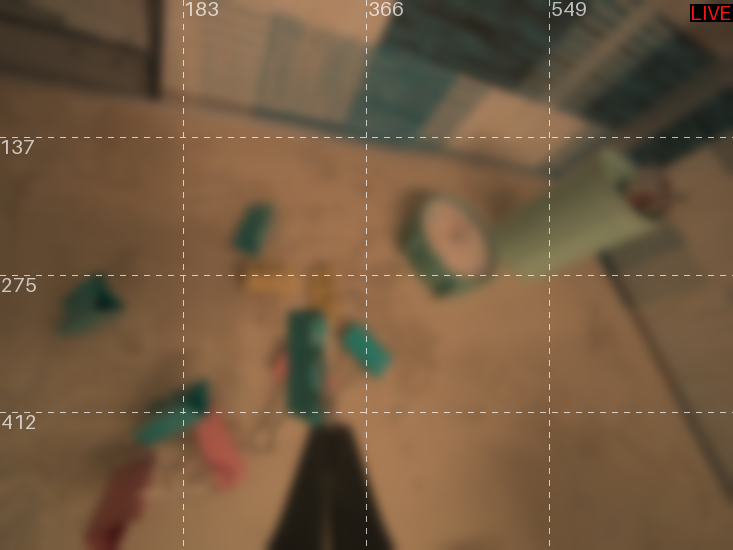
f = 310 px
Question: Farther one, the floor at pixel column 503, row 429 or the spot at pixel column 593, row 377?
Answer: spot at pixel column 593, row 377

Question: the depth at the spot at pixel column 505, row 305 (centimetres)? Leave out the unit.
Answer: 45.5

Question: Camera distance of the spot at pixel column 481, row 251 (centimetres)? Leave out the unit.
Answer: 42.3

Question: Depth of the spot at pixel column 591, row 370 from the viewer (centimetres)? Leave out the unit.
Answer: 49.3

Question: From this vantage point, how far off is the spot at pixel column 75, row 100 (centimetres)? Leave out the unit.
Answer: 26.7

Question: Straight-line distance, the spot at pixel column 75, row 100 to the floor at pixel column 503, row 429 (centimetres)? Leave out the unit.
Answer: 55.1

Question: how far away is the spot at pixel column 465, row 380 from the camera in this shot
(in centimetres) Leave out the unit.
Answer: 36.8

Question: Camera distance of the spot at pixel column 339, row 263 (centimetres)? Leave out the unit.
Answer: 34.4

